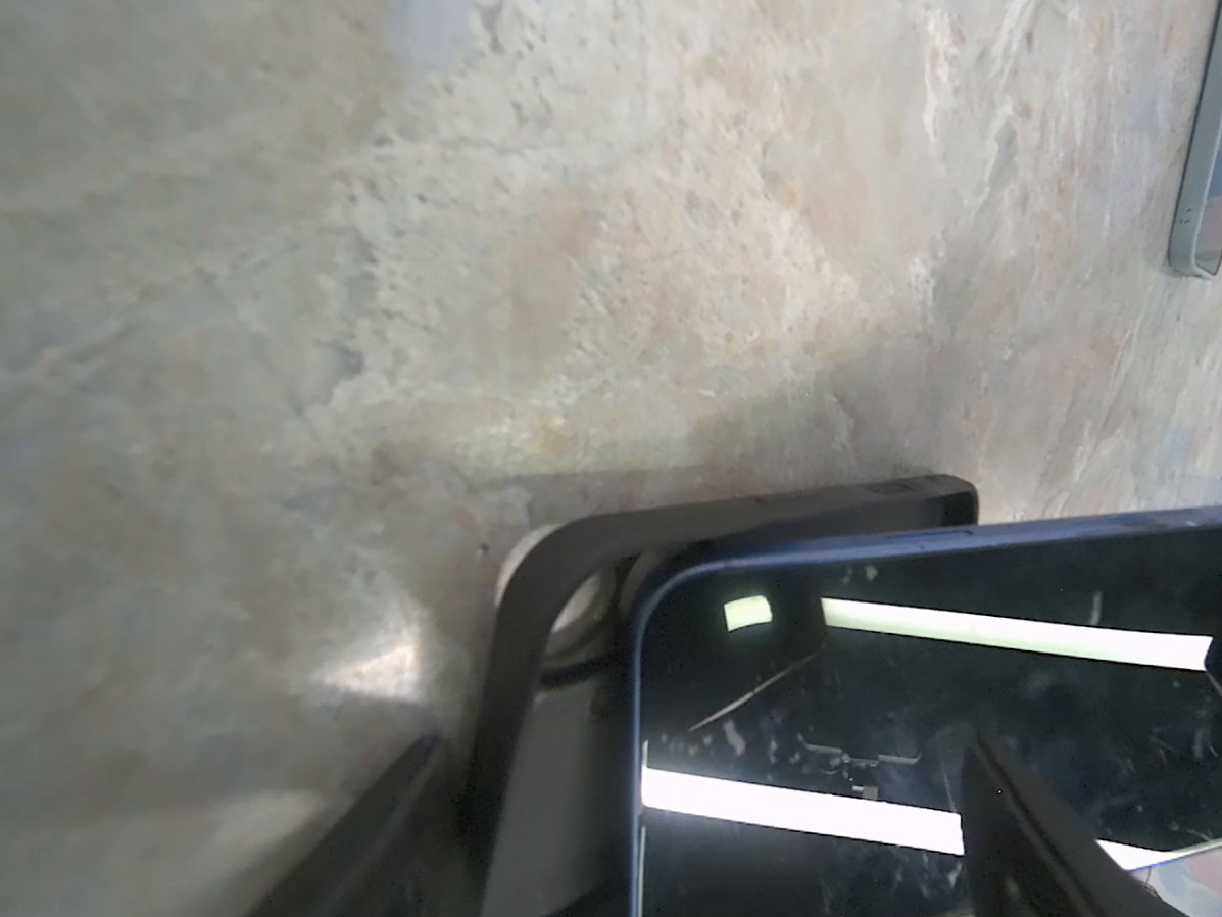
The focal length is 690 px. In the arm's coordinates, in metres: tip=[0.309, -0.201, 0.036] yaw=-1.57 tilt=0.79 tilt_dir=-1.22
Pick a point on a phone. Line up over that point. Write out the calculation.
Phone: pixel (829, 663)
Going straight down, the gripper lands at: (634, 721)
Gap right in the image ~ 0.031 m
Gap up in the image ~ 0.002 m
Image right, in the arm's axes = (cos(yaw), sin(yaw)) = (cos(-1.57), sin(-1.57)) = (0.001, -1.000)
Image up, in the arm's axes = (-sin(yaw), cos(yaw)) = (1.000, 0.001)
Move = gap right * image right + gap up * image up = 0.031 * (0.001, -1.000) + 0.002 * (1.000, 0.001) = (0.002, -0.031) m
Target = tip + move = (0.309, -0.201) + (0.002, -0.031) = (0.311, -0.232) m
Distance to move = sqrt(0.002**2 + (-0.031)**2) = 0.031 m
Lined up before moving (within 0.02 m)? 0.031 >= 0.02, so no
